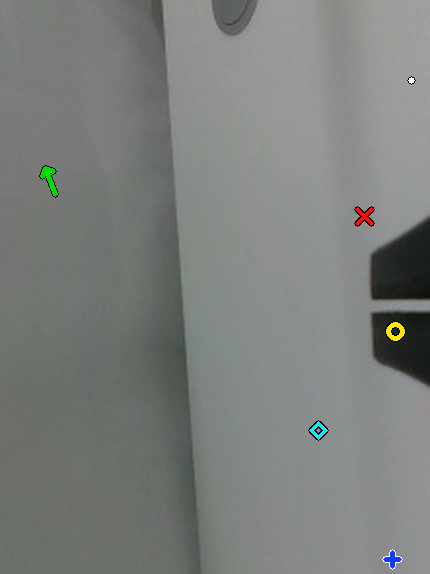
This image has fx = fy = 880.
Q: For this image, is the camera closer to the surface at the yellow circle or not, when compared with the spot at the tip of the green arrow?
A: Yes
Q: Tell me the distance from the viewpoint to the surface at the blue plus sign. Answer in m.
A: Approx. 0.409 metres
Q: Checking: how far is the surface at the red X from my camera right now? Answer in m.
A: Approx. 0.422 metres
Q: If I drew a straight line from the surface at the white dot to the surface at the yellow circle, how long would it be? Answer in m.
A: Approx. 0.308 metres
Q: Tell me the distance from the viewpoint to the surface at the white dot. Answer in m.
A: Approx. 0.393 metres
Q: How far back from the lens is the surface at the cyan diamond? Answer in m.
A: Approx. 0.461 metres
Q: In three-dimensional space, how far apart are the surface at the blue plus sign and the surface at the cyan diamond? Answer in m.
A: Approx. 0.079 metres
